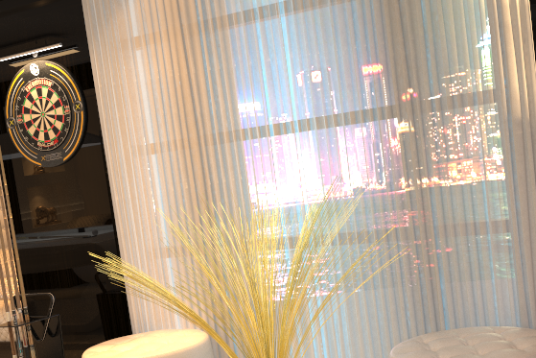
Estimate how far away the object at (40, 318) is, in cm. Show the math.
Edges: (33, 292), (43, 340)
Real size ~ 30.0 cm
Size in pixels = sqrt((43 - 33)**2 + (340 - 292)**2) = 49 px
Focal length ~ 850 px
Depth = focal length * real size / size in pixels = 850 * 30.0 / 49 = 520.4 cm
